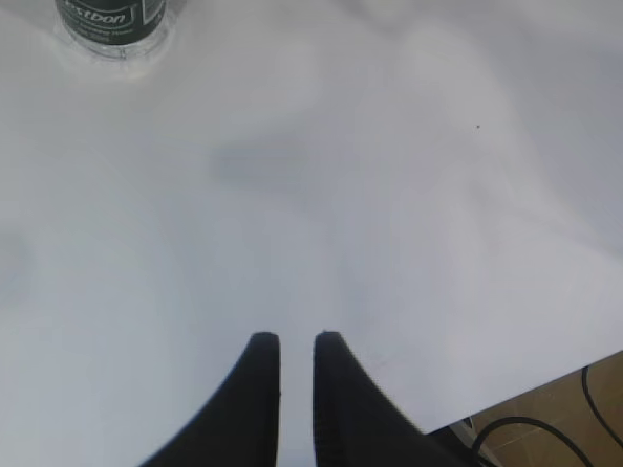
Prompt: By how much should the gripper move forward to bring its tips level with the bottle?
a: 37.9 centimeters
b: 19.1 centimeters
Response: b

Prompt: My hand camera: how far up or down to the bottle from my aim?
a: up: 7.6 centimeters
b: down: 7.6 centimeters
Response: a

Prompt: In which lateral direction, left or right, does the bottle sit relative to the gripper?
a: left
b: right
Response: a

